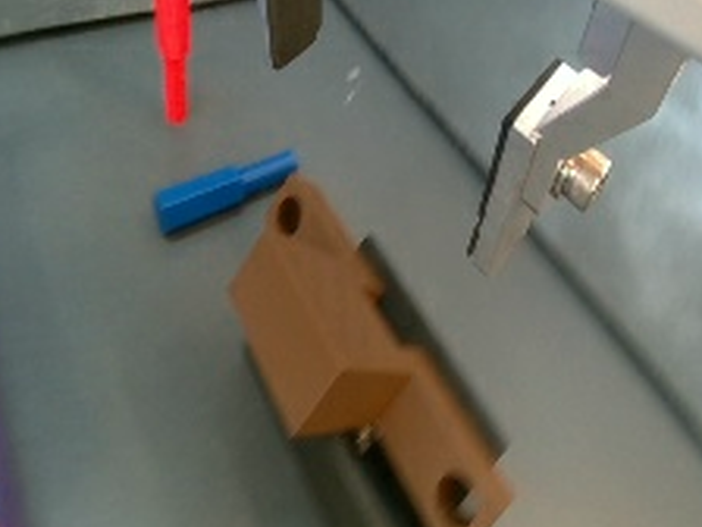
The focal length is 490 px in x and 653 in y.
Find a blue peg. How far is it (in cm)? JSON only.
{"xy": [224, 196], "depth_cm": 32.6}
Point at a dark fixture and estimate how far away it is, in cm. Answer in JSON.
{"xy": [361, 509], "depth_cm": 20.3}
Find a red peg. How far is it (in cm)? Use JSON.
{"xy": [173, 29], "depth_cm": 33.0}
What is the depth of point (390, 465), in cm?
25.8
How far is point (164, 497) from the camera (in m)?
0.235
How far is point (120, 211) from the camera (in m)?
0.321
